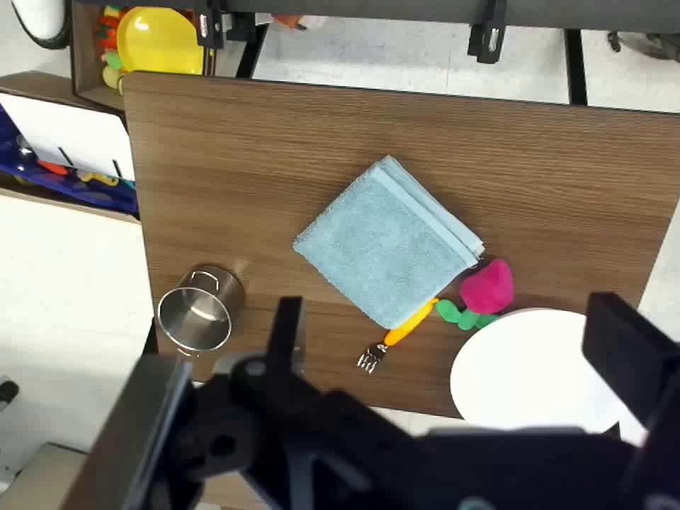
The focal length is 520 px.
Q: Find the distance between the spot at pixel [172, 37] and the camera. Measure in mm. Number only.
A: 1021
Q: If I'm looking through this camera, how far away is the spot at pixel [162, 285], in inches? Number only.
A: 28.5
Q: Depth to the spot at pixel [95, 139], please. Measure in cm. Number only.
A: 113.0
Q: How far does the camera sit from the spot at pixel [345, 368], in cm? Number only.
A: 73.9
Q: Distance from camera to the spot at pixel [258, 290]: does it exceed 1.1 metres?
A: no
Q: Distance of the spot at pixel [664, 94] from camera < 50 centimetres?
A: no
